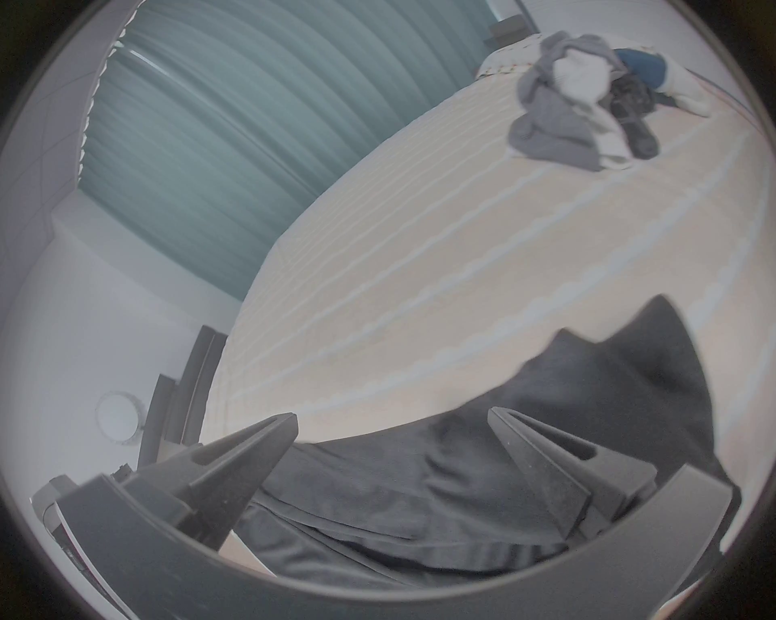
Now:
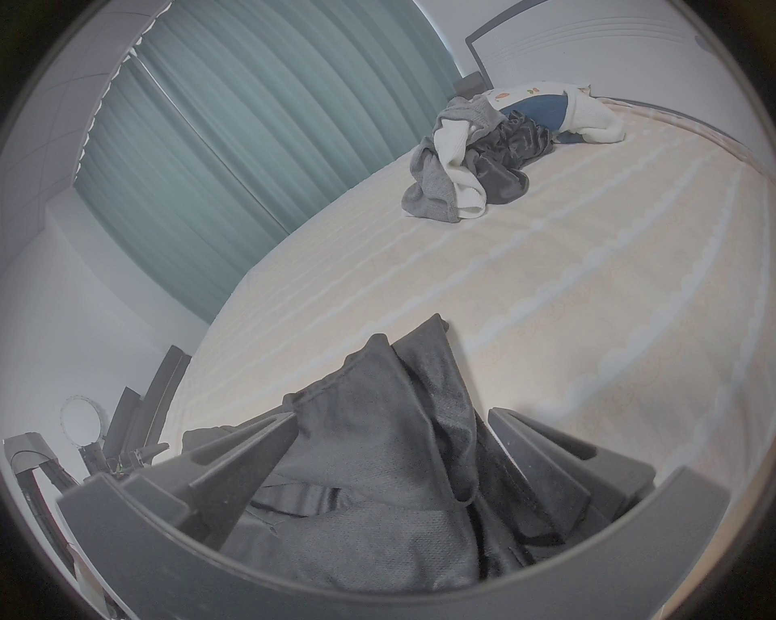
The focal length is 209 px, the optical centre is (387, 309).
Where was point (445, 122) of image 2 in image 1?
[574, 53]
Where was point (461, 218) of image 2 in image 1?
[603, 167]
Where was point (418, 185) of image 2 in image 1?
[530, 120]
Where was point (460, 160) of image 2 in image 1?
[600, 98]
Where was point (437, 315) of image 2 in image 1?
[659, 297]
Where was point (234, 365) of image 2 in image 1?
[288, 352]
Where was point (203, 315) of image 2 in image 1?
[232, 292]
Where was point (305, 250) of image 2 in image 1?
[354, 206]
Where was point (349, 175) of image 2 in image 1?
[382, 128]
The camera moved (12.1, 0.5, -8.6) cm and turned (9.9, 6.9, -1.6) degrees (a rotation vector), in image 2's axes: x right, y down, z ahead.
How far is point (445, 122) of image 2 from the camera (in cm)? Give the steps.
Match in image 1: (574, 53)
Lens distortion: too large to triangulate
Depth ≈ 23.7 cm
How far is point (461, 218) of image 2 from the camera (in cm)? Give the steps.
Match in image 1: (603, 167)
Lens distortion: too large to triangulate
Depth ≈ 27.8 cm
